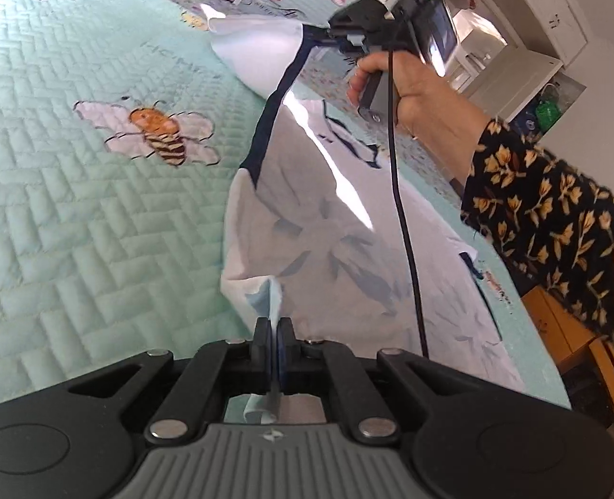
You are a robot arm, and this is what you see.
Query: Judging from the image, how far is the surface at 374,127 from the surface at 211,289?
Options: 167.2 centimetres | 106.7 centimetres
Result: 106.7 centimetres
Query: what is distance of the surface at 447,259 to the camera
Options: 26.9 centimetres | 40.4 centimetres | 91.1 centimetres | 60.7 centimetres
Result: 60.7 centimetres
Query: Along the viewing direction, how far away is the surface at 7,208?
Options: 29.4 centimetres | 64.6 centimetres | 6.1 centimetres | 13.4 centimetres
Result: 13.4 centimetres
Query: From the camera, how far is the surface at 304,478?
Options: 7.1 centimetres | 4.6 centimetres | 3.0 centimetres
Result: 4.6 centimetres
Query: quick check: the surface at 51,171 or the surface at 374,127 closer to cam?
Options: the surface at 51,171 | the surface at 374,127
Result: the surface at 51,171
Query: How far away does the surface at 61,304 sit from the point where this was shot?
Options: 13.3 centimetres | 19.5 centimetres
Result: 13.3 centimetres
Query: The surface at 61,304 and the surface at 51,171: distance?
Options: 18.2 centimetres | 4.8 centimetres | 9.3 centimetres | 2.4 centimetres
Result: 9.3 centimetres
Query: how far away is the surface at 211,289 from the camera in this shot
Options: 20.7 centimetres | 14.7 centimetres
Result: 20.7 centimetres
